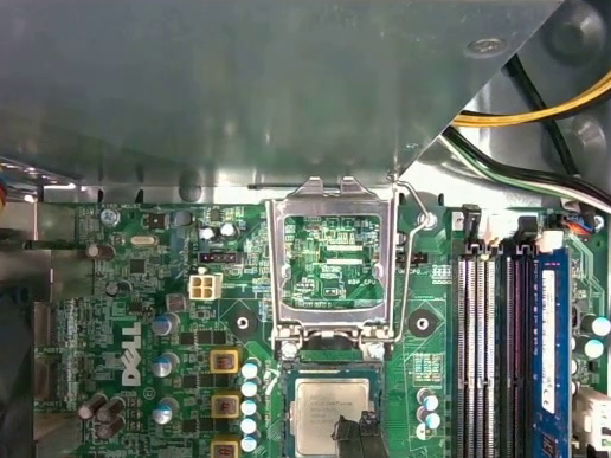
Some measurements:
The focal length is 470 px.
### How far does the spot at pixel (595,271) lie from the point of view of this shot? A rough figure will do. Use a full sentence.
The camera sees the spot at pixel (595,271) at a depth of 19 cm.

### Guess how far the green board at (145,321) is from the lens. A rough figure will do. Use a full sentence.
Along the camera's viewing axis, the green board at (145,321) is 20 cm out.

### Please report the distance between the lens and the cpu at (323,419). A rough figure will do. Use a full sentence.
Along the camera's viewing axis, the cpu at (323,419) is 19 cm out.

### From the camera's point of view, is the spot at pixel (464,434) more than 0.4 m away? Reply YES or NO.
NO

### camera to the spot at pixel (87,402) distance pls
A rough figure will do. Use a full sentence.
In camera coordinates, the spot at pixel (87,402) has a depth of 19 cm.

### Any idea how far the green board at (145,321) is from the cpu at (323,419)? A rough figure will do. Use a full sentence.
In the real scene, the green board at (145,321) and the cpu at (323,419) are separated by 8 cm, point to point.

